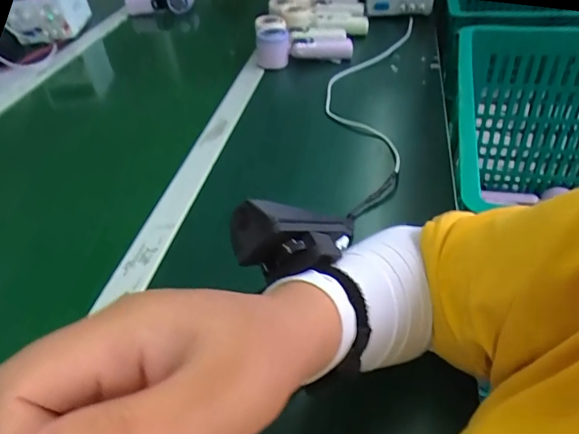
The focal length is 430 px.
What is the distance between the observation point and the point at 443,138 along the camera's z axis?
78.0 cm

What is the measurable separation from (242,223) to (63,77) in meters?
1.038

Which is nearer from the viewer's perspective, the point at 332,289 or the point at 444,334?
the point at 332,289

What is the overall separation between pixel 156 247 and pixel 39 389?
357 millimetres

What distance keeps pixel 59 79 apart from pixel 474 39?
93.8cm

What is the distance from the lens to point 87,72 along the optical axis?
1.100 meters

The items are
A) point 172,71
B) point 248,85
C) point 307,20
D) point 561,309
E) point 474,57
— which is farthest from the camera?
point 172,71

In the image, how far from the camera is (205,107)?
4.786ft

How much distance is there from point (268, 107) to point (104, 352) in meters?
0.741

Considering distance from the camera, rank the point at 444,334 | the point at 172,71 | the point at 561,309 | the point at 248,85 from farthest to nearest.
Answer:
the point at 172,71
the point at 248,85
the point at 444,334
the point at 561,309

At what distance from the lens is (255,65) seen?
84.4 centimetres

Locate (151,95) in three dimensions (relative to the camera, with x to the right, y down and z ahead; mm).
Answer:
(-506, -442, 1588)

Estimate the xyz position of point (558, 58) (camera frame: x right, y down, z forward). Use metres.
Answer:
(0.398, -0.235, 0.643)

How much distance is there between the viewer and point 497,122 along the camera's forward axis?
765 millimetres

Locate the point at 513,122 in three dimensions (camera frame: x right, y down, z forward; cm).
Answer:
(38.0, -16.1, 73.8)

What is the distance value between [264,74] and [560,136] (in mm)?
525

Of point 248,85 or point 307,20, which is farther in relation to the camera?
point 307,20

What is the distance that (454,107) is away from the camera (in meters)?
0.763

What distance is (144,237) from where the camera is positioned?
0.480 metres

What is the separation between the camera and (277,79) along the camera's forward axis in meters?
0.773

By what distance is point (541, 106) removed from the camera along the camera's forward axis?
2.335 ft

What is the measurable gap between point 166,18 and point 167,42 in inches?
4.98
